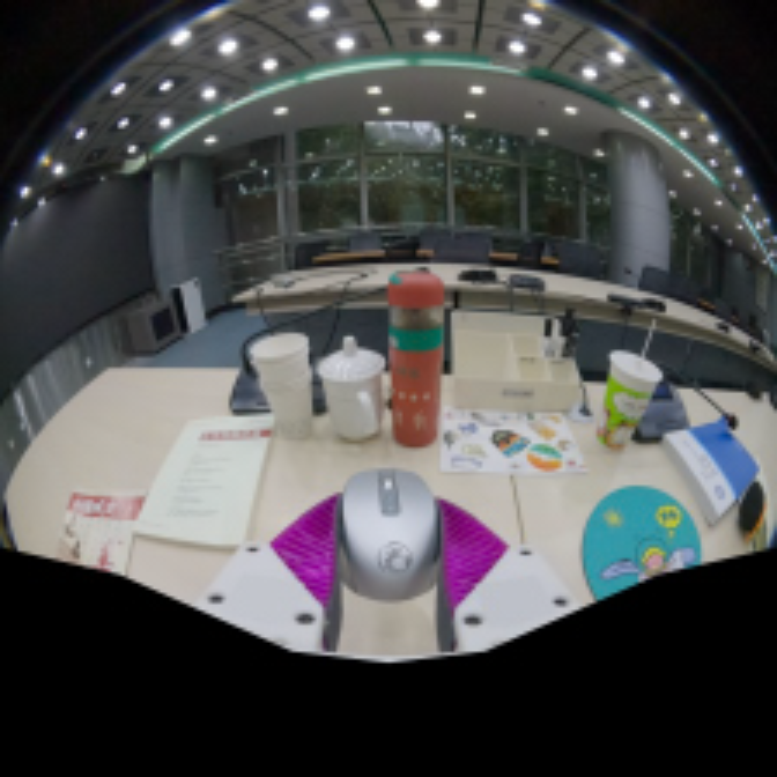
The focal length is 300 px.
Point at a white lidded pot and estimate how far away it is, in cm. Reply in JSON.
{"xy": [352, 390], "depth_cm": 37.1}
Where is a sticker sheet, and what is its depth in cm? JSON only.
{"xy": [515, 442], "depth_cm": 40.7}
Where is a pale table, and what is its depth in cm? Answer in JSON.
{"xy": [522, 504], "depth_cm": 31.1}
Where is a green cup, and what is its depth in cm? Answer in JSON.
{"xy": [629, 397], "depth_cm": 30.7}
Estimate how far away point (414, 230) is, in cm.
445.4
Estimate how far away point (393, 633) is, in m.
0.193
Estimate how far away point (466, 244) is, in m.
2.361
